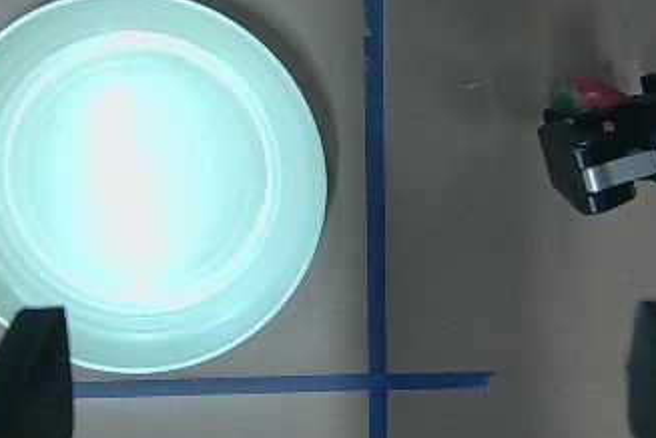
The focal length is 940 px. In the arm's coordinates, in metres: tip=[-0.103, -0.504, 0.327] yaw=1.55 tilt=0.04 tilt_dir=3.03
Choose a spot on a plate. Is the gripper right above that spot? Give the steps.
Plate: at (129, 173)
Spot straight below the gripper: (316, 73)
Error right in the image ≈ -0.097 m
Error up in the image ≈ -0.050 m
Image right, in the arm's axes = (cos(yaw), sin(yaw)) = (cos(1.55), sin(1.55)) = (0.021, 1.000)
Image up, in the arm's axes = (-sin(yaw), cos(yaw)) = (-1.000, 0.021)
Move = error right * image right + error up * image up = -0.097 * (0.021, 1.000) + (-0.050) * (-1.000, 0.021) = (0.048, -0.098) m
Target = tip + move = (-0.103, -0.504) + (0.048, -0.098) = (-0.055, -0.602) m
Length of the move = sqrt(0.048^2 + (-0.098)^2) = 0.109 m
Lined up (within 0.02 m)? 0.109 >= 0.02, so no
